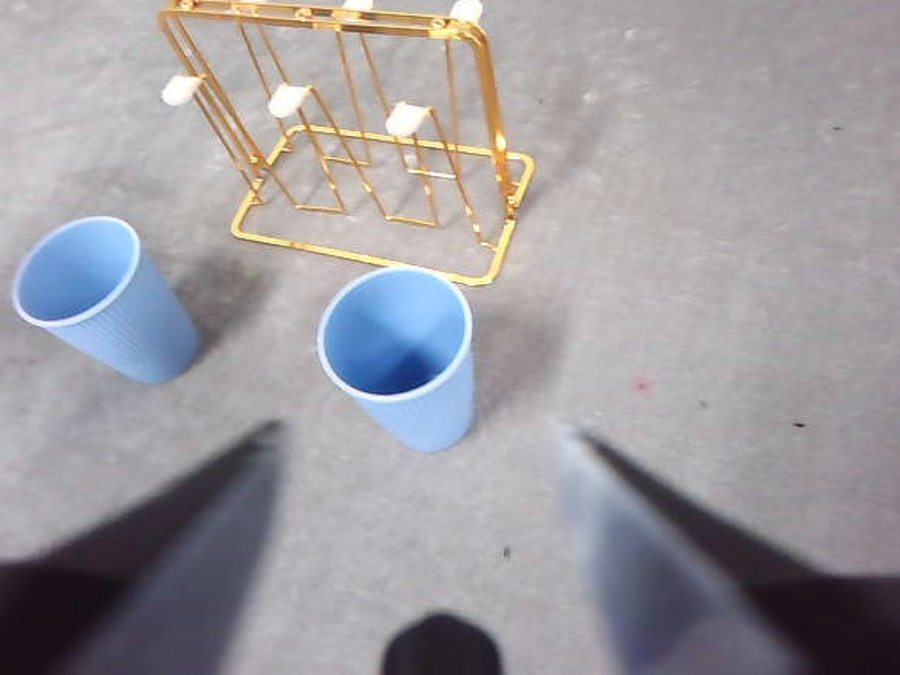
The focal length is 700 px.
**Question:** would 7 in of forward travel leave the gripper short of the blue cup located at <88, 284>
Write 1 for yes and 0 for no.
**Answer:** 1

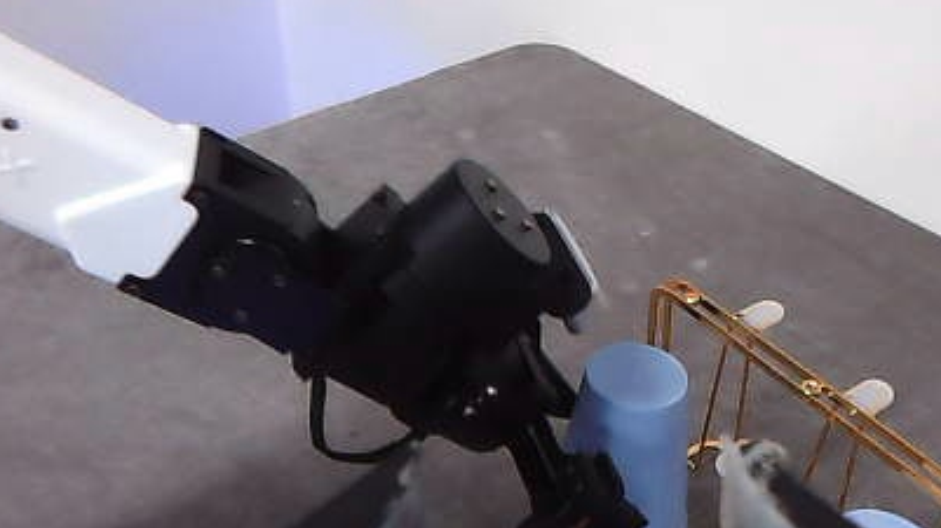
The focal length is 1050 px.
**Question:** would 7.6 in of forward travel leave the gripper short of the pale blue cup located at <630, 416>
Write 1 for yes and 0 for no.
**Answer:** 1

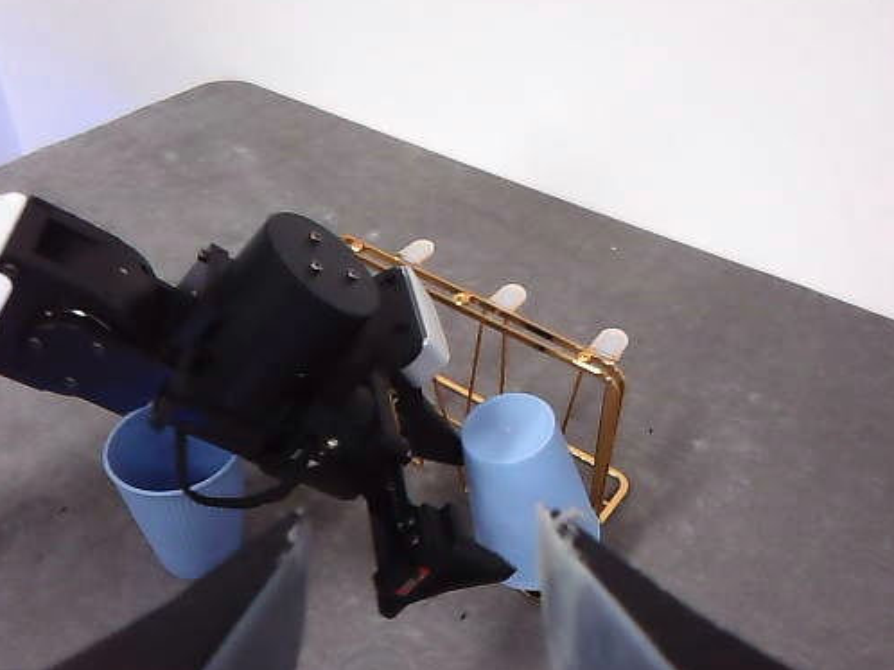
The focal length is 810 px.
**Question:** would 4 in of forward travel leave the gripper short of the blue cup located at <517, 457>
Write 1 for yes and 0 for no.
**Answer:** 1

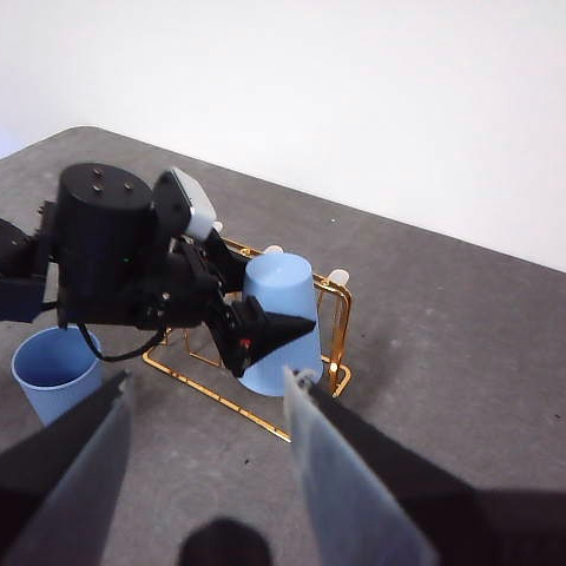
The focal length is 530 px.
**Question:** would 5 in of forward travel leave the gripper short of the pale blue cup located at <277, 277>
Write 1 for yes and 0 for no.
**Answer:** 1

